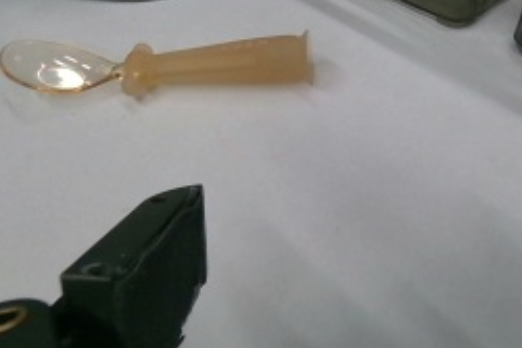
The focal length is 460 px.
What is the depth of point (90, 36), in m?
0.222
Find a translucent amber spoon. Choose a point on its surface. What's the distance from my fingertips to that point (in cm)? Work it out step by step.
Where the fingertips would meet: pixel (363, 203), depth ≈ 11.2 cm
Translucent amber spoon: pixel (55, 67), depth ≈ 19.3 cm
Ahead = object depth − fingertip depth = 19.3 − 11.2 = 8.1 cm
Right of the fingertips ≈ -12.6 cm
Down from the fingertips ≈ -5.4 cm
Straight-line distance = √(ahead² + right² + down²) = √(8.1² + (-12.6)² + (-5.4)²) = 15.9 cm
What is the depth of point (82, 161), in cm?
17.1
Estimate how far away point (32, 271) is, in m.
0.143
